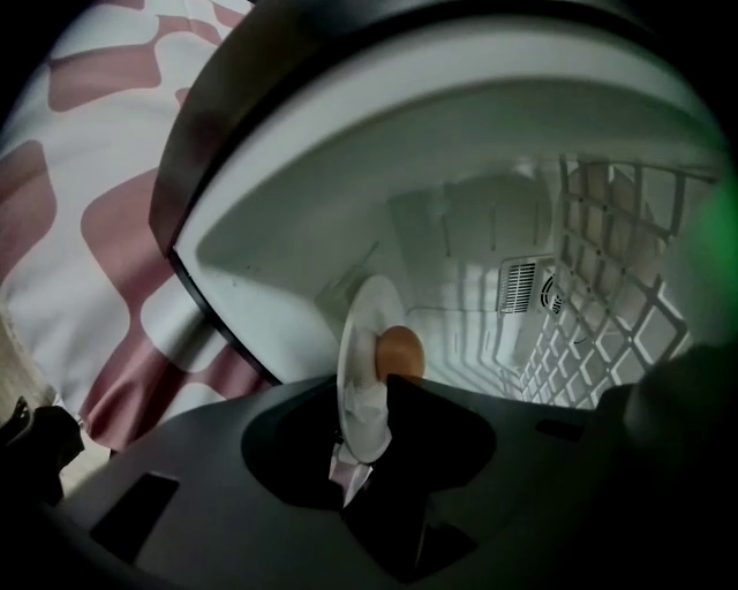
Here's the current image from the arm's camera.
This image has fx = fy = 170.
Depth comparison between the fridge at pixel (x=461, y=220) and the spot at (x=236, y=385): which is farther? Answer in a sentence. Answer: The fridge at pixel (x=461, y=220) is farther.
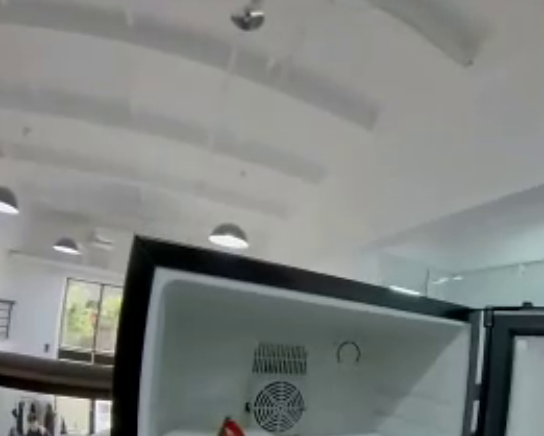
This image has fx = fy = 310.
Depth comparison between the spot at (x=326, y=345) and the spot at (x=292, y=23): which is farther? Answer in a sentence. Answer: The spot at (x=292, y=23) is farther.
